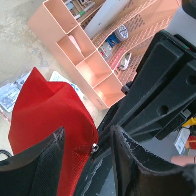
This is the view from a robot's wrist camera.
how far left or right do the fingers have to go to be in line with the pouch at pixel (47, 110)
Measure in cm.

4.8 cm to the left

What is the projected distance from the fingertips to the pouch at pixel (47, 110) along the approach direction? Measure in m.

~0.035 m

